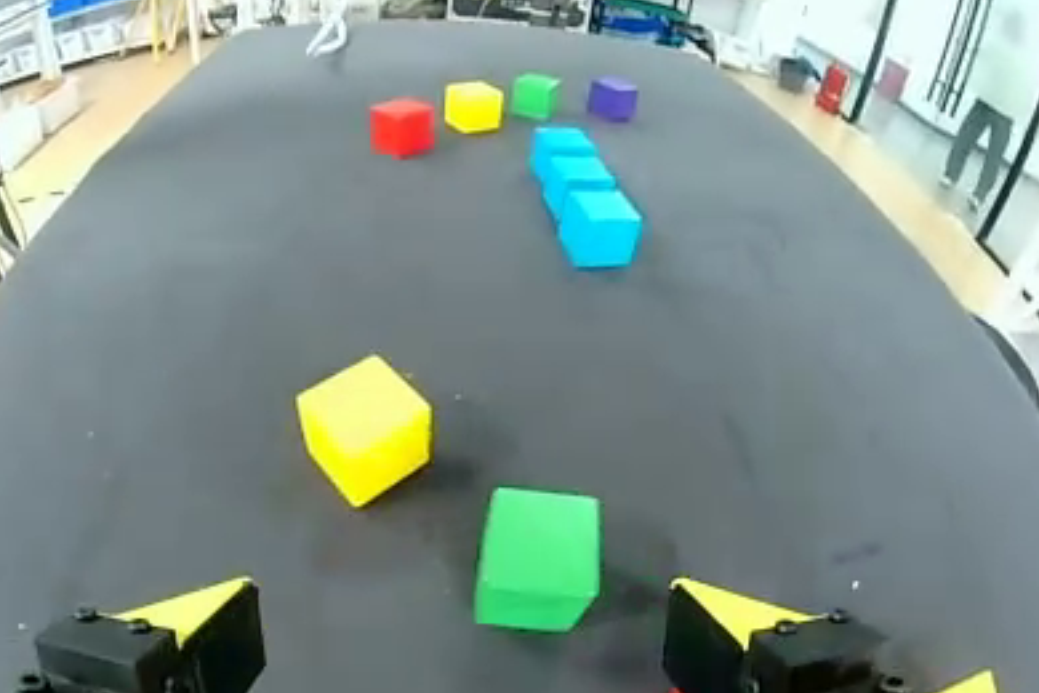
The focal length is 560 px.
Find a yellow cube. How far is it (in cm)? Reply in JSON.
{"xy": [363, 417], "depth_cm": 16.4}
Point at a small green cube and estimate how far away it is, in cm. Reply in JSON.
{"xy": [534, 91], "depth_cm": 40.1}
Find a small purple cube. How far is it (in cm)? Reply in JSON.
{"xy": [611, 91], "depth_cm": 41.7}
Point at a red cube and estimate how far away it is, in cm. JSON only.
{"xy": [403, 131], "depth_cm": 33.5}
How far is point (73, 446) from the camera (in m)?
0.177
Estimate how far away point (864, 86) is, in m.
3.298
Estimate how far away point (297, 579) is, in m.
0.158
